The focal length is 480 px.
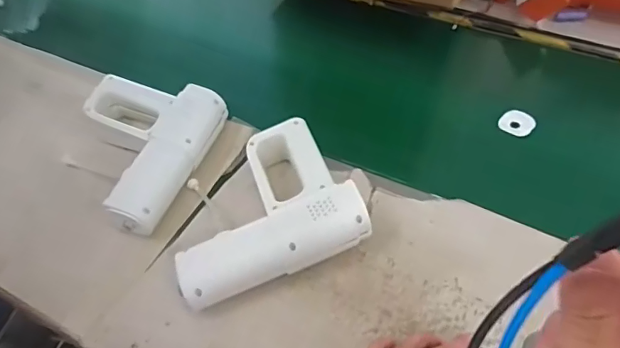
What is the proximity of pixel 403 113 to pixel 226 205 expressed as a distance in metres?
0.441

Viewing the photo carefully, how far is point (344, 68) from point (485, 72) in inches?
11.05

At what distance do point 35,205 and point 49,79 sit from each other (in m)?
0.272

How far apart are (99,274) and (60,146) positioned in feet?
0.693

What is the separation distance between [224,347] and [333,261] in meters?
0.149

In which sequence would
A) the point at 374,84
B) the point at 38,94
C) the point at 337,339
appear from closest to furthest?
1. the point at 337,339
2. the point at 38,94
3. the point at 374,84

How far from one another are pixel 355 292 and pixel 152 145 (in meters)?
0.316

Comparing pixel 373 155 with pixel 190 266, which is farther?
pixel 373 155

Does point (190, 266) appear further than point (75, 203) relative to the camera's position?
No

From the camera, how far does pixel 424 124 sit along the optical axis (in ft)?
3.033

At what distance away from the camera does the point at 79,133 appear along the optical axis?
0.683 metres

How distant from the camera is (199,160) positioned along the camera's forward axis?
64.4cm

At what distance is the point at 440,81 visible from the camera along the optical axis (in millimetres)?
912

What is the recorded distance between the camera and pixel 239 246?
0.501 m

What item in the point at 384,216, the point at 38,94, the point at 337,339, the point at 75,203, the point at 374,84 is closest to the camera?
the point at 337,339

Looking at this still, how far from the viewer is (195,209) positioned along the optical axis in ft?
1.997

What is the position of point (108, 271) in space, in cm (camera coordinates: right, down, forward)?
(-23.7, 11.5, 57.0)

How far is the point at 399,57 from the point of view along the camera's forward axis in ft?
2.903

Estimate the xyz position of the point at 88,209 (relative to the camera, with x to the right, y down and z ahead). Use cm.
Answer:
(-30.8, 4.9, 67.4)

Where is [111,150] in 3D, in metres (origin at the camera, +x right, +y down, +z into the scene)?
(-0.286, -0.034, 0.700)

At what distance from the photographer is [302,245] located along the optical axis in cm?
50.5

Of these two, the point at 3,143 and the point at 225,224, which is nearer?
the point at 225,224

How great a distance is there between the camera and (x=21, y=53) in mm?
872
